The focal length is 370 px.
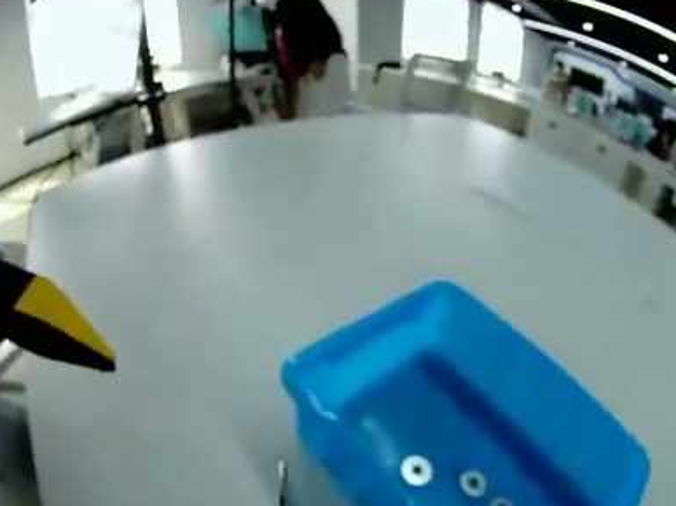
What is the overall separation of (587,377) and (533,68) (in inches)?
232.04

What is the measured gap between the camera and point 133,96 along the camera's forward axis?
659 millimetres

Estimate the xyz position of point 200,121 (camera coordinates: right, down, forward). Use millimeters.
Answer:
(-982, -1042, 2549)

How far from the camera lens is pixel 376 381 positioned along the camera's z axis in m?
0.21

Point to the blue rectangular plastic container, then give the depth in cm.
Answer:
(351, 353), 18.2 cm

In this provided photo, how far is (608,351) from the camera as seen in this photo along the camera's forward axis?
0.866 ft

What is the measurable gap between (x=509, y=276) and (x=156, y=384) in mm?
321

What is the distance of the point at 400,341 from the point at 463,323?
4.1 centimetres

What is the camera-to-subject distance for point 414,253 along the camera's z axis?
1.157 ft

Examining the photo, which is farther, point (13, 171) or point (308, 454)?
point (13, 171)

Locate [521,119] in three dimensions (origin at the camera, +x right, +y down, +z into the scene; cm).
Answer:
(156.4, -122.2, 277.8)

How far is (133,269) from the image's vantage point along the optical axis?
307 mm

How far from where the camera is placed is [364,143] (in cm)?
67.3

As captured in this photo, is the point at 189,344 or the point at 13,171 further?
the point at 13,171

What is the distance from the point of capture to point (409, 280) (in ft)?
1.03

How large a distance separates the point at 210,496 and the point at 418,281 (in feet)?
0.77

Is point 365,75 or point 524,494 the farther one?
point 365,75

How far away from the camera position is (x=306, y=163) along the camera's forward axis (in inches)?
21.99
